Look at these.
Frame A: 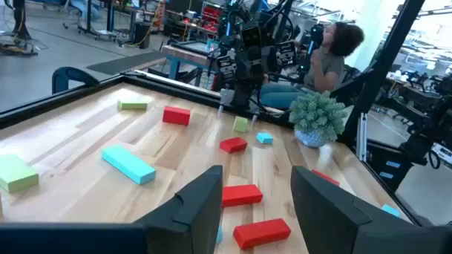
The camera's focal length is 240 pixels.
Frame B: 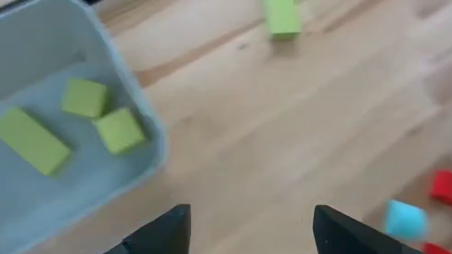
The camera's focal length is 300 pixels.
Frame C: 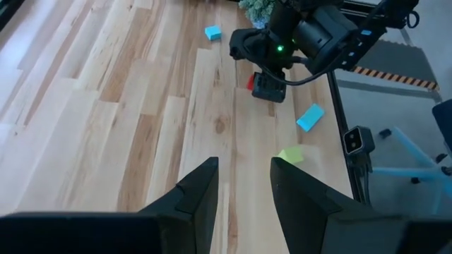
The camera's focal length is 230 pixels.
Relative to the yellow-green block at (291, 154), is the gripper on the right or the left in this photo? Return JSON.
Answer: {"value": "left"}
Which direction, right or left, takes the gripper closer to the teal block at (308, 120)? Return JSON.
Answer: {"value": "right"}
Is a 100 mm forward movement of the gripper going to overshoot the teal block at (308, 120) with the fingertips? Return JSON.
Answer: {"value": false}
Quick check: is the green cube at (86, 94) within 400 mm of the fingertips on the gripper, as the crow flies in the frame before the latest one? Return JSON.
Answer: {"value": true}
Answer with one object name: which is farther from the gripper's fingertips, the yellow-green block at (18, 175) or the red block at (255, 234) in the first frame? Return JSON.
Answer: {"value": "yellow-green block"}
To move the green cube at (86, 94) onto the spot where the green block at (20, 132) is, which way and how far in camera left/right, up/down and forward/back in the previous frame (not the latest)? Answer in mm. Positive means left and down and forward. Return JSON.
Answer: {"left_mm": 54, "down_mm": 31, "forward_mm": -1}
